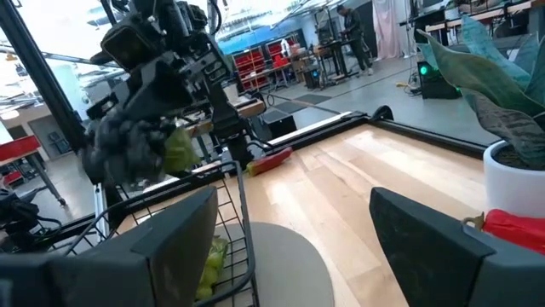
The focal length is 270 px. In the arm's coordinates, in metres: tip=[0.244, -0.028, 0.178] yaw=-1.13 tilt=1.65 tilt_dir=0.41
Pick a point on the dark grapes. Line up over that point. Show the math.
Dark grapes: at (128, 149)
Where the gripper would land: below the image
Offset right in the image ≈ -0.135 m
Offset up in the image ≈ 0.132 m
Image right, in the arm's axes = (cos(yaw), sin(yaw)) = (cos(-1.13), sin(-1.13)) = (0.427, -0.904)
Image up, in the arm's axes = (-sin(yaw), cos(yaw)) = (0.904, 0.427)
Move = offset right * image right + offset up * image up = -0.135 * (0.427, -0.904) + 0.132 * (0.904, 0.427) = (0.062, 0.178) m
Target = tip + move = (0.244, -0.028) + (0.062, 0.178) = (0.306, 0.150) m
Length of the move = sqrt(0.062^2 + 0.178^2) = 0.188 m
Lined up already (within 0.02 m)? 0.188 >= 0.02, so no
